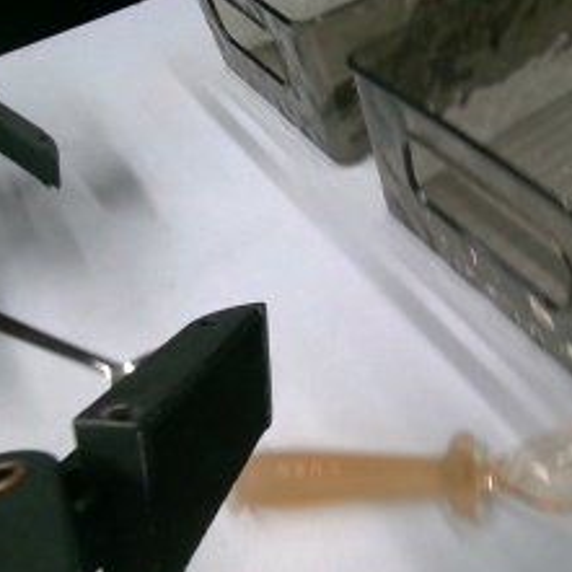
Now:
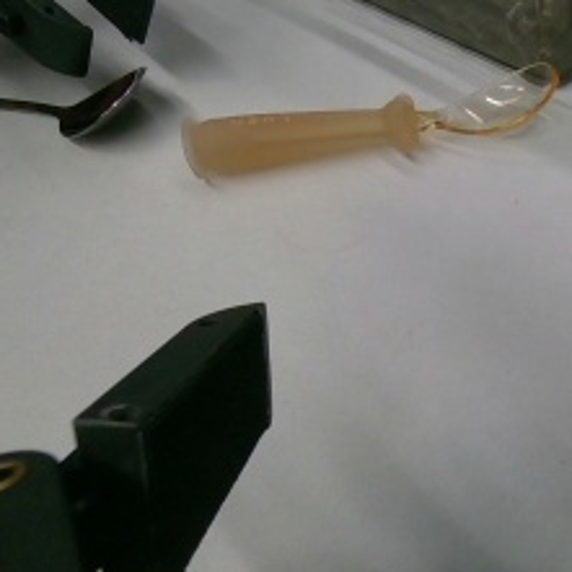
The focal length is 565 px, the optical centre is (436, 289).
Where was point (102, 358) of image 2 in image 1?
out of view
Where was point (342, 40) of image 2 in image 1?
[405, 303]
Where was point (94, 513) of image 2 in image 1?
on the gripper
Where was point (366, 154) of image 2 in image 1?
[420, 497]
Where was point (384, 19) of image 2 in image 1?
[451, 277]
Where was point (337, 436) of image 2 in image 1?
out of view
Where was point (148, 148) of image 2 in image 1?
hidden
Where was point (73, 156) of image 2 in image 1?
hidden
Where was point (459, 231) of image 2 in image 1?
out of view
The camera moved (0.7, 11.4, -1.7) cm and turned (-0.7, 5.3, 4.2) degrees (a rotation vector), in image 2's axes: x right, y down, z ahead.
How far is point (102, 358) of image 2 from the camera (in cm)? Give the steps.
Same point in image 1: out of view, so can't triangulate
Depth ≈ 15.8 cm
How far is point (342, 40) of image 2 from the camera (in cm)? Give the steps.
Same point in image 1: (405, 303)
Lens distortion: small
Corrected for the turn = (405, 303) rotated by (0.7, -5.3, -4.2) degrees = (353, 300)
Shift in y = 300 − 40 = 260 px
Pixels from centre = 300 − 289 = 11 px
Depth = (focal length × move down − pixels from centre × move ahead) / shift = (565 × 11.4 − 11 × (-1.7)) / 260 = (6441 − (-18.7)) / 260 = 6459.7 / 260 = 24.8 cm
